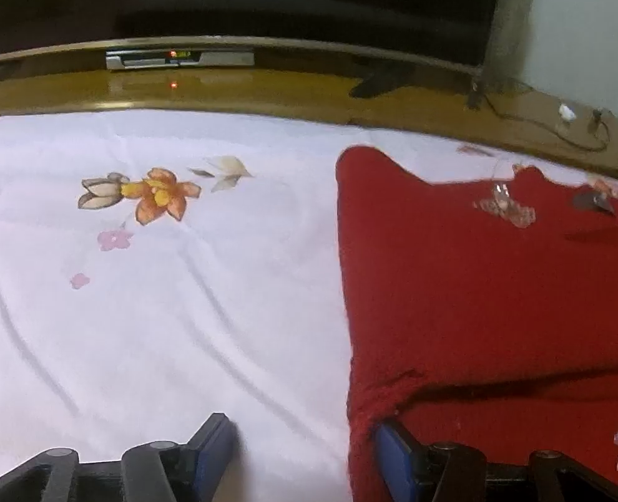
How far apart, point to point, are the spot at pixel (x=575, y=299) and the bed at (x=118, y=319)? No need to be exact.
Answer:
20 cm.
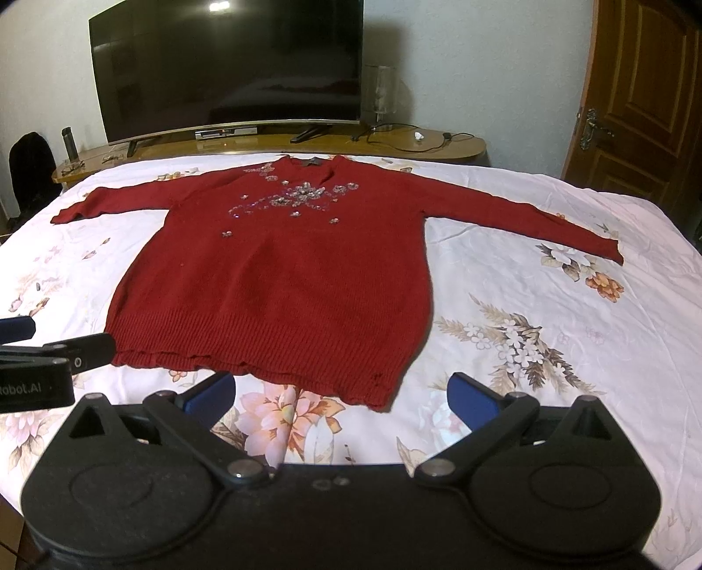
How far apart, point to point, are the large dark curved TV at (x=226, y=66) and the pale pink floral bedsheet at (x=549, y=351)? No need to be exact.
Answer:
126 cm.
